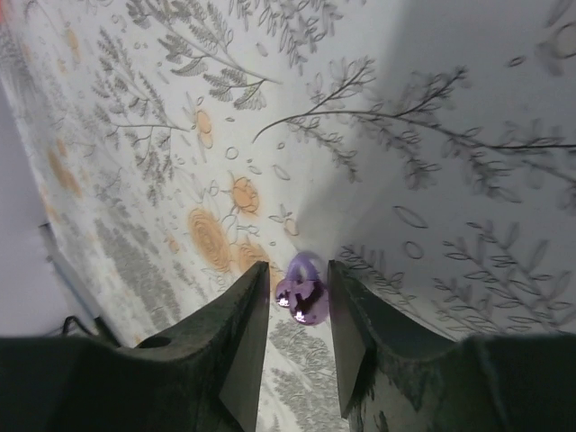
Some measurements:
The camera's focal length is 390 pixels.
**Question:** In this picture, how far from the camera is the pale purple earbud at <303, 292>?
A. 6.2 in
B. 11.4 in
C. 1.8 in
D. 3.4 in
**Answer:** A

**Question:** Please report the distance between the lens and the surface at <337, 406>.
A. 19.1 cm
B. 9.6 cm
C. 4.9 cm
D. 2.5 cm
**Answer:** A

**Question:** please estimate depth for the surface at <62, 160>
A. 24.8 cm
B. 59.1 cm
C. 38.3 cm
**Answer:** C

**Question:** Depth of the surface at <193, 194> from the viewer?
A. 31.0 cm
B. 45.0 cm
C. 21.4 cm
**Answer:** C

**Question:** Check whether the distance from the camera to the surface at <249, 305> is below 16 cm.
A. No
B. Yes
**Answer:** B

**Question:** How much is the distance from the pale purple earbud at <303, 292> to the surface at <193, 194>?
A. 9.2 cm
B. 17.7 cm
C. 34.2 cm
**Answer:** A

